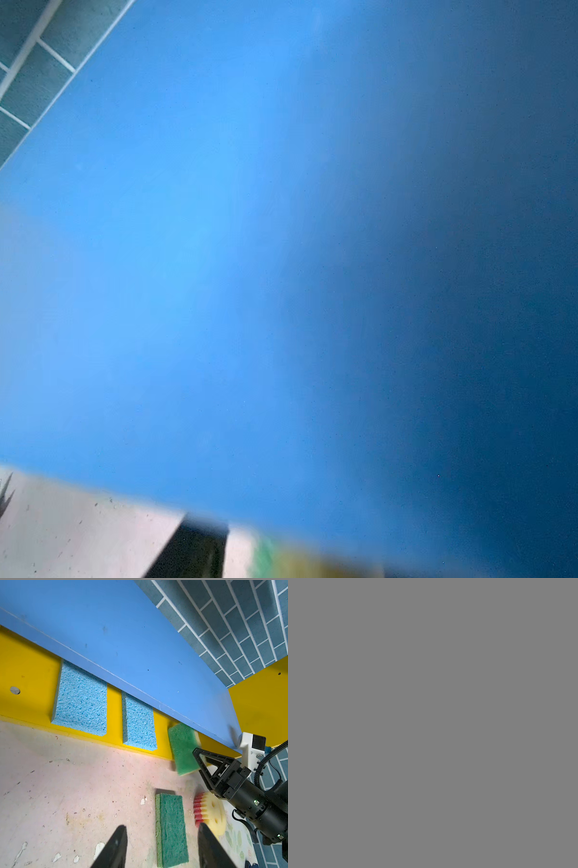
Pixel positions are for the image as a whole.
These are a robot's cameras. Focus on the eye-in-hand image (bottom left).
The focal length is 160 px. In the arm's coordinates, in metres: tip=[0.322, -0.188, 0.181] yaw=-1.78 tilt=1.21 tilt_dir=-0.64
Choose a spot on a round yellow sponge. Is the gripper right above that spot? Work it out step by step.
Round yellow sponge: at (210, 813)
Where the gripper would land: (52, 838)
Offset right in the image ≈ 0.317 m
Offset up in the image ≈ 0.052 m
Image right, in the arm's axes = (cos(yaw), sin(yaw)) = (cos(-1.78), sin(-1.78)) = (-0.208, -0.978)
Image up, in the arm's axes = (-sin(yaw), cos(yaw)) = (0.978, -0.208)
Move = offset right × image right + offset up × image up = 0.317 × (-0.208, -0.978) + 0.052 × (0.978, -0.208) = (-0.015, -0.321) m
New position = tip + move = (0.322, -0.188) + (-0.015, -0.321) = (0.307, -0.509) m
Length of the move = √((-0.015)² + (-0.321)²) = 0.321 m
Lined up (within 0.02 m)? 0.321 ≥ 0.02, so no
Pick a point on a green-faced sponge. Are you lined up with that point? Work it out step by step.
Green-faced sponge: at (182, 749)
Where the gripper would land: (52, 838)
Offset right in the image ≈ 0.204 m
Offset up in the image ≈ 0.168 m
Image right, in the arm's axes = (cos(yaw), sin(yaw)) = (cos(-1.78), sin(-1.78)) = (-0.208, -0.978)
Image up, in the arm's axes = (-sin(yaw), cos(yaw)) = (0.978, -0.208)
Move = offset right × image right + offset up × image up = 0.204 × (-0.208, -0.978) + 0.168 × (0.978, -0.208) = (0.122, -0.234) m
New position = tip + move = (0.322, -0.188) + (0.122, -0.234) = (0.444, -0.422) m
Length of the move = √(0.122² + (-0.234)²) = 0.264 m
Lined up (within 0.02 m)? 0.264 ≥ 0.02, so no
